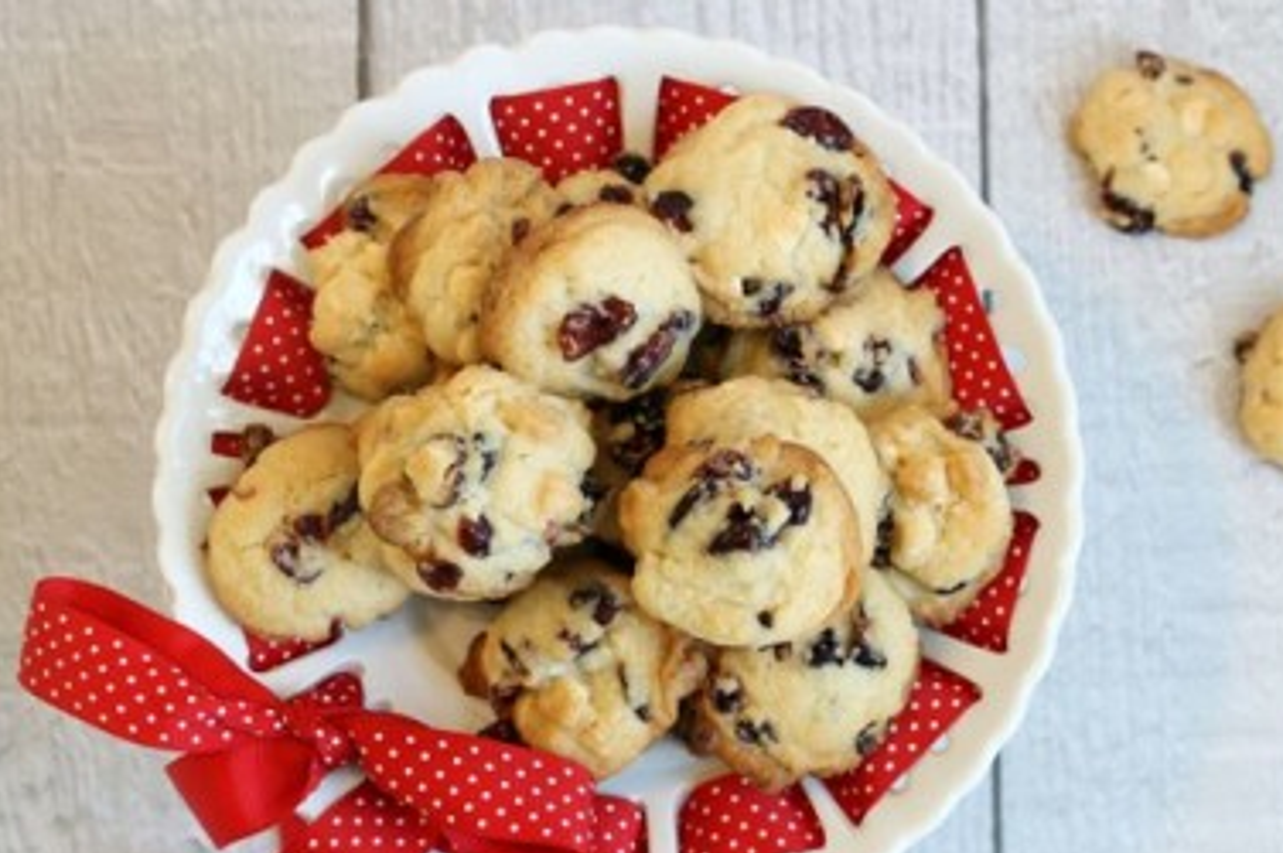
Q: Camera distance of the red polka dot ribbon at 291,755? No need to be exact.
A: Roughly 0.71 metres from the viewpoint.
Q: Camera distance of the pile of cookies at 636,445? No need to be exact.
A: Roughly 0.71 metres from the viewpoint.
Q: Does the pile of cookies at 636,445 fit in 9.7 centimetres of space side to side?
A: no
